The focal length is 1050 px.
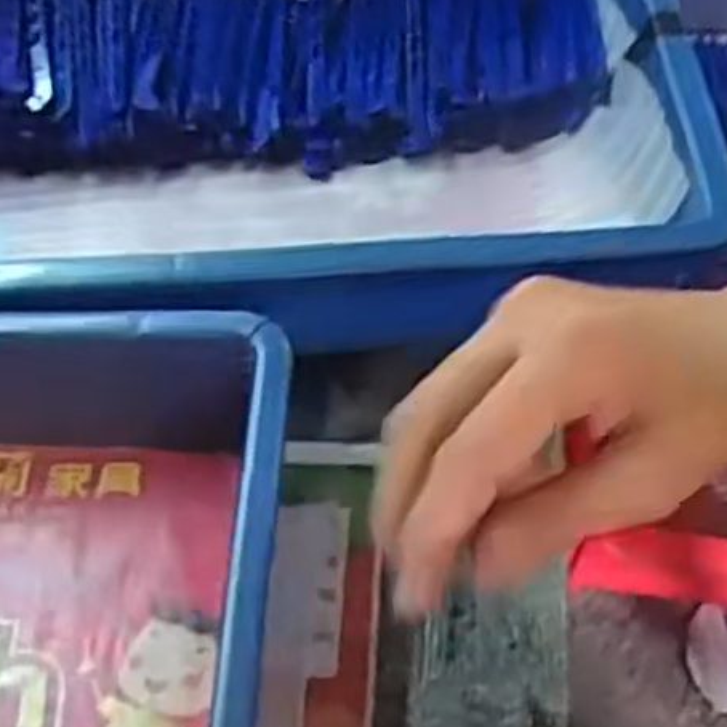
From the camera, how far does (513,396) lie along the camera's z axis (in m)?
0.26

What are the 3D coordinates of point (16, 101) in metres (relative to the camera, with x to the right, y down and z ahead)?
(-0.161, -0.120, 0.503)

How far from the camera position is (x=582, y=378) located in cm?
26.3

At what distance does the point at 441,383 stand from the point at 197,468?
7.17 inches

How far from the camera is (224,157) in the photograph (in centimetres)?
52.8

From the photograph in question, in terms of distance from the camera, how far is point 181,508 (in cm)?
41.9

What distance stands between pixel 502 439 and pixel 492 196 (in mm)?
280

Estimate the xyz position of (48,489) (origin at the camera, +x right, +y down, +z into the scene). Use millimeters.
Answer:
(-129, 52, 427)

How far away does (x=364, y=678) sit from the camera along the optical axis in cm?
38.3

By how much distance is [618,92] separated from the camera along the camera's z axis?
1.609ft

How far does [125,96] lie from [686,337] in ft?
1.07

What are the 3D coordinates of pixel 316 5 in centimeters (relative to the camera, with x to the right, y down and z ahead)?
(-2.5, -18.7, 57.8)

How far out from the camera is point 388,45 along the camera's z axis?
1.768 feet

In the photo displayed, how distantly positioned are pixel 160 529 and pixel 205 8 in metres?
0.29

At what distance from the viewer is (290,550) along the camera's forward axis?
0.41 metres

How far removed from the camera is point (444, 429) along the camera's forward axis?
0.905 ft
